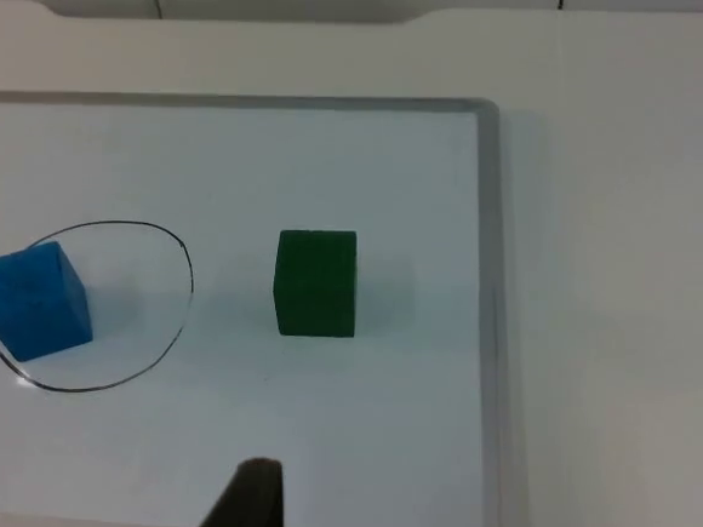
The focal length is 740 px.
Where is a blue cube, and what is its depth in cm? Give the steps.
Pixel: (35, 301)
Edges: (18, 251), (50, 354)
Size in pixels = √((50 - 18)² + (354 - 251)²) = 108 px
Real size ≈ 6.8 cm
Distance from the camera = focal length × real size / size in pixels = 740 × 6.8 / 108 = 46.6 cm
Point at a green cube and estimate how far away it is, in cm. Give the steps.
Pixel: (318, 282)
Edges: (315, 230), (315, 336)
Size in pixels = 336 - 230 = 106 px
Real size ≈ 6.7 cm
Distance from the camera = focal length × real size / size in pixels = 740 × 6.7 / 106 = 46.8 cm
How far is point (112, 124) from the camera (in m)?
0.618
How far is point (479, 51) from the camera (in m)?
0.643
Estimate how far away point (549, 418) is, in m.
0.429
